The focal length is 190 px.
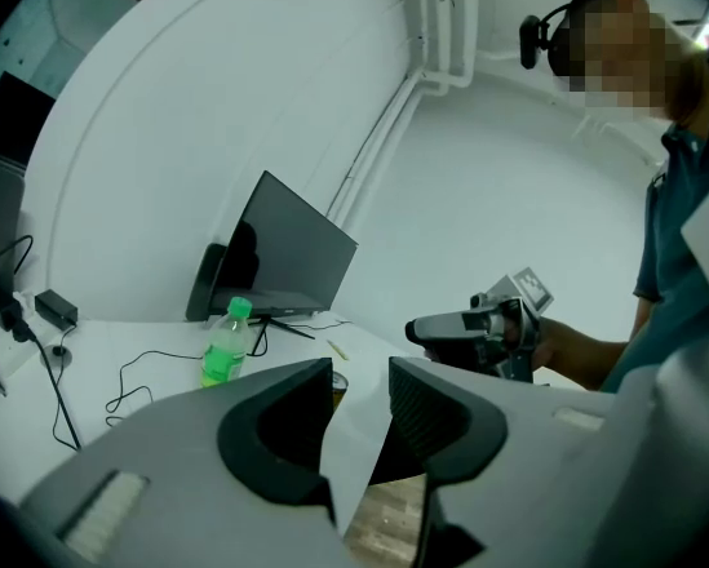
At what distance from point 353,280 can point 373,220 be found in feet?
1.458

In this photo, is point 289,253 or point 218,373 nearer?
point 218,373

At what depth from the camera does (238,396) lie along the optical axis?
2.89 inches

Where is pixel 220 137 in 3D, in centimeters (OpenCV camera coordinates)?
(-38.5, -39.8, 39.9)

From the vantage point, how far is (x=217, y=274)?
1.307ft

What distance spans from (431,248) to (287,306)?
0.936 metres

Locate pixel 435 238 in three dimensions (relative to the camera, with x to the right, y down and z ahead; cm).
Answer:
(52.4, -29.3, 116.6)

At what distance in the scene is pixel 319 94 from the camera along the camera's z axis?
0.583 meters

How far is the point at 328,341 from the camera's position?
2.877ft

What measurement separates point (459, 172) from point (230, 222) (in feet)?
4.631

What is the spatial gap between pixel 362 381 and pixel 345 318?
2.221 ft

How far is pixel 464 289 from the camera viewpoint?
1107 millimetres

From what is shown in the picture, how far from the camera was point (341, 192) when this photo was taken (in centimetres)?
101.7

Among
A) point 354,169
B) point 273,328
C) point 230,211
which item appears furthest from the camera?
point 354,169

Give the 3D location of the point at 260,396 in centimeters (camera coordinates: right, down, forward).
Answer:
(-4.1, 5.0, 7.6)

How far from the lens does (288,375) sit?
3.89 inches

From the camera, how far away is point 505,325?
19.0 centimetres

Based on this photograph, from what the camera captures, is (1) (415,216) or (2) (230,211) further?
(1) (415,216)

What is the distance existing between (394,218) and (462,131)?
0.972 meters

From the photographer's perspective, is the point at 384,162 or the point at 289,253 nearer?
the point at 289,253

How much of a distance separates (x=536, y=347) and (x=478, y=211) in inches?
48.62

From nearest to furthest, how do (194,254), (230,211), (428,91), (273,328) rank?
1. (194,254)
2. (230,211)
3. (273,328)
4. (428,91)

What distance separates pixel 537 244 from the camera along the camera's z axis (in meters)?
0.964
